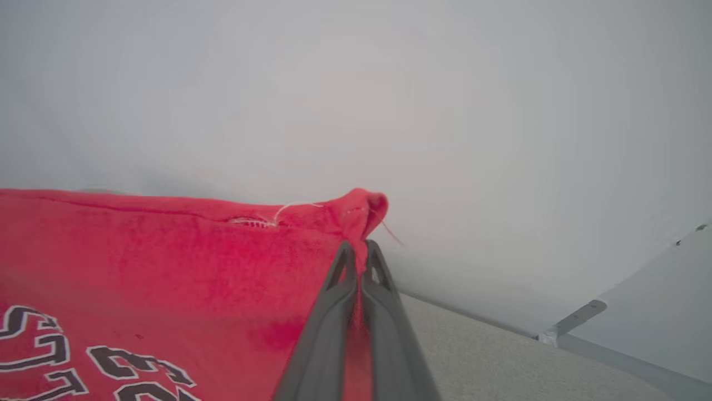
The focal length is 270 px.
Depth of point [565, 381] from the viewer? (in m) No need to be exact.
0.33 metres
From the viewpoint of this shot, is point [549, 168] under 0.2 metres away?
no
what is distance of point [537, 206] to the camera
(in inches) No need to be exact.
14 inches
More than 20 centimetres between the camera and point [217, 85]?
yes
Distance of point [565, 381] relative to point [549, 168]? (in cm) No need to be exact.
26 centimetres
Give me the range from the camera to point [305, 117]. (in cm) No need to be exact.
37 centimetres
